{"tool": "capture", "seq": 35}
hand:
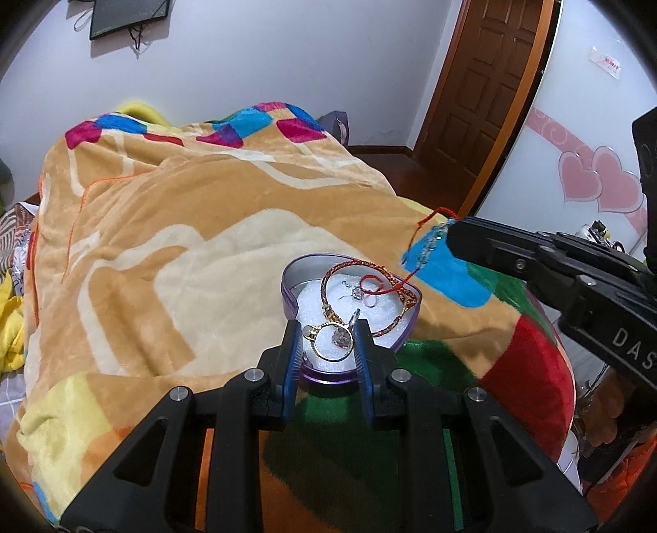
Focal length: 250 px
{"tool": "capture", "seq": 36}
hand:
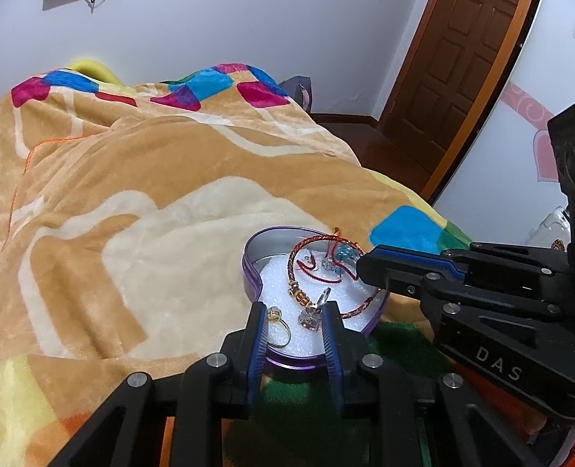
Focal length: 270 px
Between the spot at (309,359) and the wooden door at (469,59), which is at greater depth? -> wooden door at (469,59)
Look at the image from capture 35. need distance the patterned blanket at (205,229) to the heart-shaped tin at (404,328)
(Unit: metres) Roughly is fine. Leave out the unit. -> 0.19
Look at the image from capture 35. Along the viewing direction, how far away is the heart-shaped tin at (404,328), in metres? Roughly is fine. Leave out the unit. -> 0.16
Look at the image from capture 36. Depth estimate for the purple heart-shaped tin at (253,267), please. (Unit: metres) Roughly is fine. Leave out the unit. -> 0.16
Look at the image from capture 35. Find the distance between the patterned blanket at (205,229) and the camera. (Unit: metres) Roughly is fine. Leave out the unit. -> 0.22
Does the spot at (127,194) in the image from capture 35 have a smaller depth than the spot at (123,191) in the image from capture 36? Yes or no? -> No.
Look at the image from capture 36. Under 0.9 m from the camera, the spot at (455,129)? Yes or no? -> No.
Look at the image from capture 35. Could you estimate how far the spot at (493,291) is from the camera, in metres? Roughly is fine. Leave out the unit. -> 0.23
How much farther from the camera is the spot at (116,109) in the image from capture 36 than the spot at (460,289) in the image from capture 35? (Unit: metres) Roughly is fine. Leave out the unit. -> 0.14
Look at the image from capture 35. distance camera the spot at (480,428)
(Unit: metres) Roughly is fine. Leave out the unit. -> 0.05
